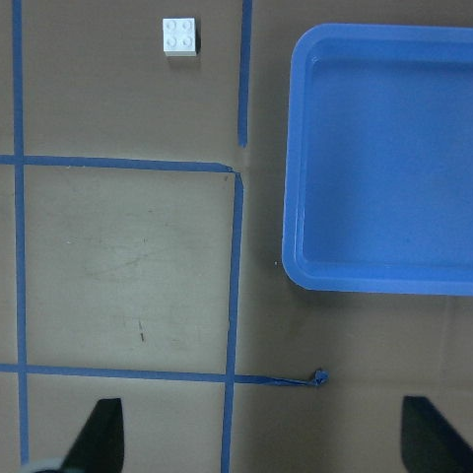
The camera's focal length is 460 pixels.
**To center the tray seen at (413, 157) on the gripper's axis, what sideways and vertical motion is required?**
right: 18.3 centimetres, up: 10.6 centimetres

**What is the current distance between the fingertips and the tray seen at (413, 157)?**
40.6 centimetres

